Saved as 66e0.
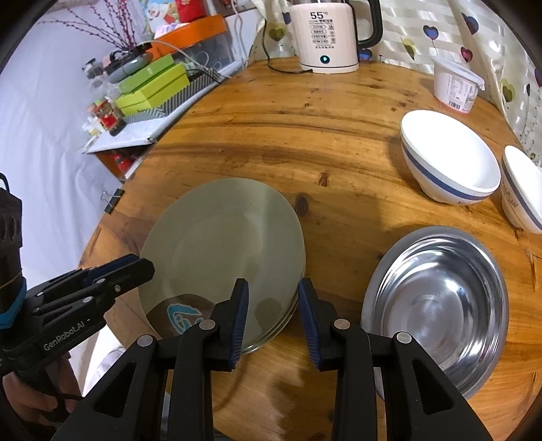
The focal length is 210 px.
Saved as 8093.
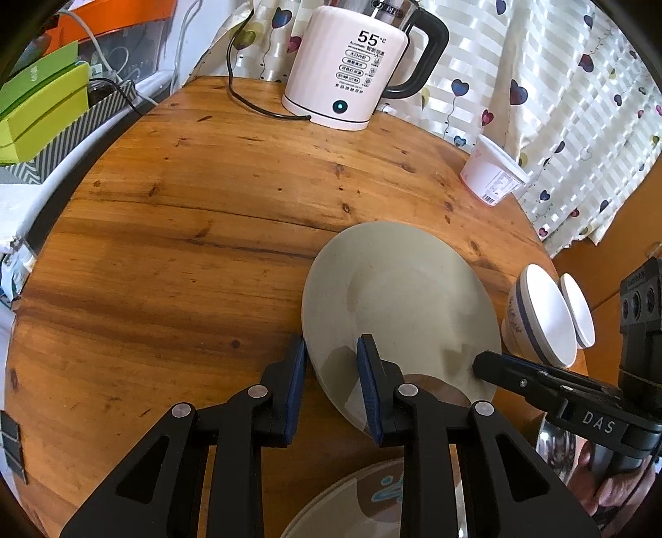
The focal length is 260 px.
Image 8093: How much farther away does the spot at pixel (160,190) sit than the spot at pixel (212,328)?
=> 3.5 centimeters
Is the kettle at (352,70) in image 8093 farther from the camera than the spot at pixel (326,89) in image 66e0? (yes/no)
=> No
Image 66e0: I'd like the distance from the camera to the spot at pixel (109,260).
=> 23.0 centimeters
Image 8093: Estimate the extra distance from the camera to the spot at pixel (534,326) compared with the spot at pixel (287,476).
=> 4.8 centimeters
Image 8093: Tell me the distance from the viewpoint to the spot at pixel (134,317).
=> 12.2 centimeters
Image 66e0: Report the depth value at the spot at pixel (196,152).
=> 28.7 centimeters
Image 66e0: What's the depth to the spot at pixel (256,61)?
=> 51.2 centimeters
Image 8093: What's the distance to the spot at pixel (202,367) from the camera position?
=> 12.5 centimeters
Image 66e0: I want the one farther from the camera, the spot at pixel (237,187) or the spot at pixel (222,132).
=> The spot at pixel (222,132)
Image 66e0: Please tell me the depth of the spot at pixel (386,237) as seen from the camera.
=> 16.0 centimeters
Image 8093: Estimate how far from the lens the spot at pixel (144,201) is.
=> 16.3 centimeters
